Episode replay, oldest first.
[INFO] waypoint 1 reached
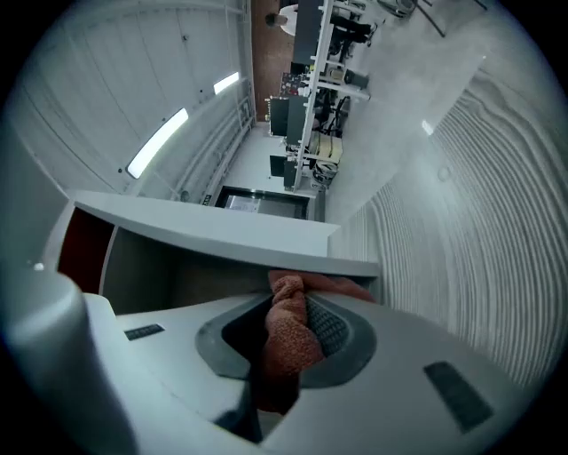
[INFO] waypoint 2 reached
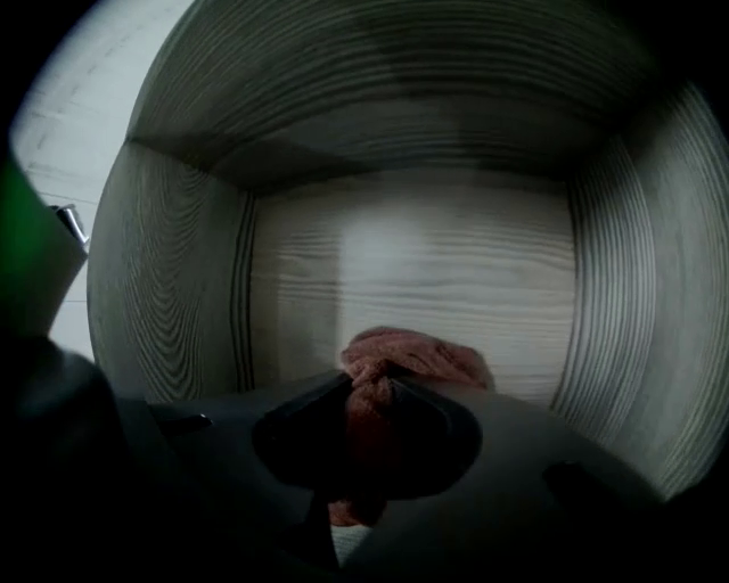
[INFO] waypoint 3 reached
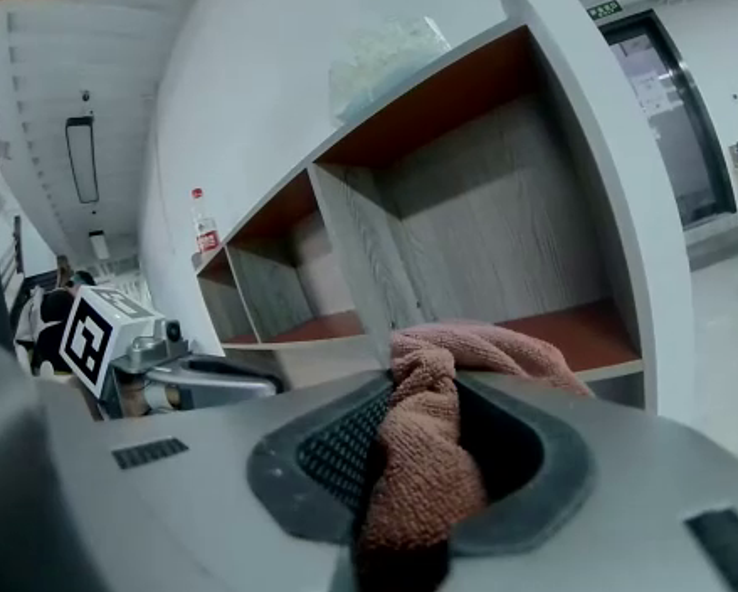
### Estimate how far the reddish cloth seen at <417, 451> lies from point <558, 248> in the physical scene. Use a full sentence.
A string stretched from point <558, 248> to the reddish cloth seen at <417, 451> would measure 0.28 m.

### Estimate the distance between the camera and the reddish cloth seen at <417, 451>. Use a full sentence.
In camera coordinates, the reddish cloth seen at <417, 451> has a depth of 0.09 m.

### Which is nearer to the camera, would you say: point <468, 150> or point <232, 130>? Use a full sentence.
Between point <468, 150> and point <232, 130>, the one closer to the camera is point <468, 150>.

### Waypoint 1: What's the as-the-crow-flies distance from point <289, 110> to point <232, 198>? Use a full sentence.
The segment joining point <289, 110> and point <232, 198> has a length of 2.60 m.

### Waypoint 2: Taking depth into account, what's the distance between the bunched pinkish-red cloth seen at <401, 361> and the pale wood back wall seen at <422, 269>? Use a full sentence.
The distance separating the bunched pinkish-red cloth seen at <401, 361> and the pale wood back wall seen at <422, 269> is roughly 0.06 m.

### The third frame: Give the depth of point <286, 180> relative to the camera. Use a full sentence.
Seen from the camera, point <286, 180> lies at a depth of 0.30 m.

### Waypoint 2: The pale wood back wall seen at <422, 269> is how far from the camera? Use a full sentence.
The camera's distance to the pale wood back wall seen at <422, 269> comes out to 0.11 m.

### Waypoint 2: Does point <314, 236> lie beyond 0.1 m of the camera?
yes

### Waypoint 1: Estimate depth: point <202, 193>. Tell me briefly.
Point <202, 193> is at a depth of 2.83 m.

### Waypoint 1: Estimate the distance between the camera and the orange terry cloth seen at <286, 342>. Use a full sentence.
From where the picture was taken, the orange terry cloth seen at <286, 342> is about 0.07 m away.

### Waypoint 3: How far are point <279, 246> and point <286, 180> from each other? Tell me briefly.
The estimated distance from point <286, 180> to point <279, 246> is 0.28 m.

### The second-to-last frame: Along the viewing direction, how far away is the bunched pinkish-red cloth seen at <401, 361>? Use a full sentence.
Measured from the camera, the bunched pinkish-red cloth seen at <401, 361> is 0.09 m away.

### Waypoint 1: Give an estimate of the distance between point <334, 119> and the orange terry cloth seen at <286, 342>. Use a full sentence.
The distance separating point <334, 119> and the orange terry cloth seen at <286, 342> is roughly 3.38 m.

